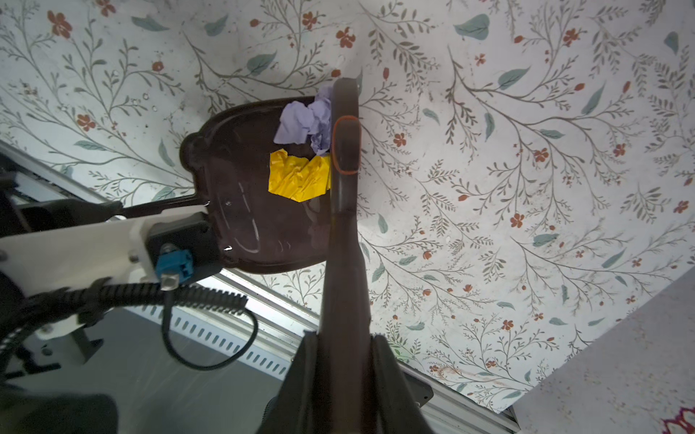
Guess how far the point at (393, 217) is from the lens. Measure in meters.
0.295
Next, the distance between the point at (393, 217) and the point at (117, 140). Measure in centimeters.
30.9
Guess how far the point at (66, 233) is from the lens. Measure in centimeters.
13.0
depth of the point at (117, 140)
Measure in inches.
10.0
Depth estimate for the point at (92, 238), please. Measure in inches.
5.1
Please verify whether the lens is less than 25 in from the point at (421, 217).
yes
